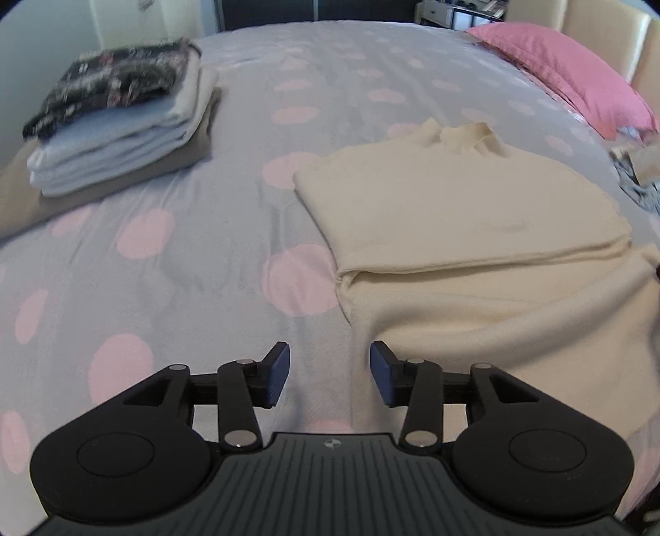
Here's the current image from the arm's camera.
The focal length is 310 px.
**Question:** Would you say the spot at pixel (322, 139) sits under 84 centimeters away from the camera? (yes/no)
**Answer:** Yes.

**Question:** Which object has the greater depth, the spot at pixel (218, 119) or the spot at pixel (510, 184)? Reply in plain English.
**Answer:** In terms of distance to the camera, between the spot at pixel (218, 119) and the spot at pixel (510, 184) the larger belongs to the spot at pixel (218, 119).

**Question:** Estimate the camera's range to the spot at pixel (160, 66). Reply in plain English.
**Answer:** The distance between the camera and the spot at pixel (160, 66) comes out to 23.5 centimeters.

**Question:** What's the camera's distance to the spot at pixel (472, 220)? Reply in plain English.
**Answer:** The estimated depth of the spot at pixel (472, 220) from the camera is 28.9 centimeters.

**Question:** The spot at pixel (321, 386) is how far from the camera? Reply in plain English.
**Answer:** The distance from the camera to the spot at pixel (321, 386) is 19.8 centimeters.

